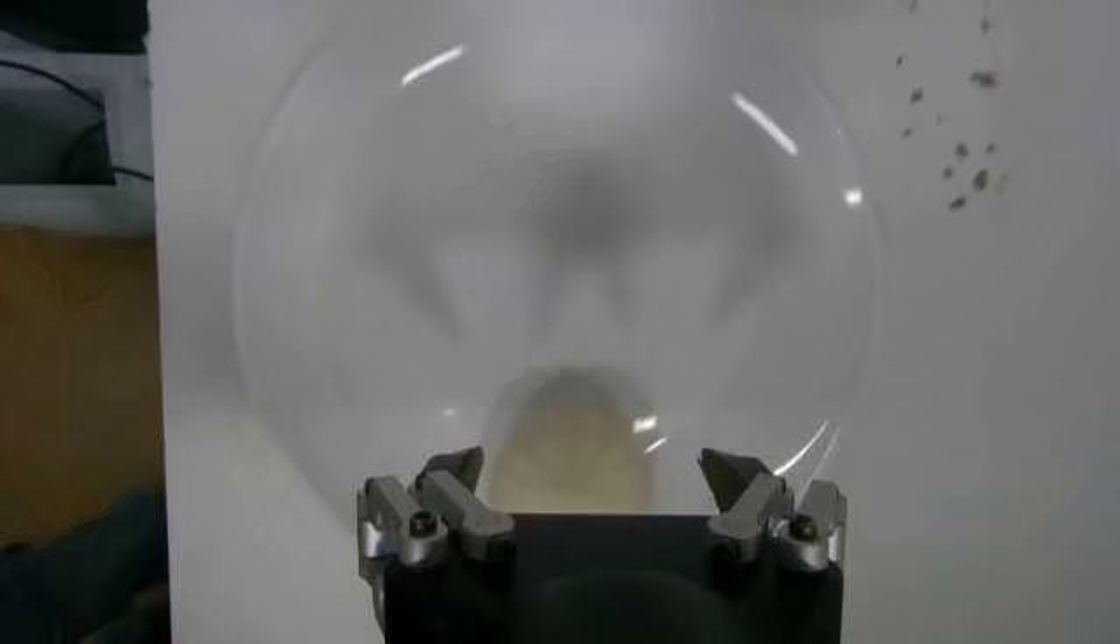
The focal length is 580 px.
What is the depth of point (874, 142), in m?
0.316
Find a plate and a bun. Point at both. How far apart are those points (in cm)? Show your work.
Plate: at (350, 263), depth ≈ 29.3 cm
Bun: at (557, 438), depth ≈ 30.8 cm
Gap across the image ≈ 13.9 cm
Depth gap = 30.8 - 29.3 = 1.5 cm
Total distance = √(gap across the image² + depth gap²) = √(13.9² + 1.5²) = 14.0 cm
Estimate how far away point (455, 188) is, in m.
0.299
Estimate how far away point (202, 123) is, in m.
0.291
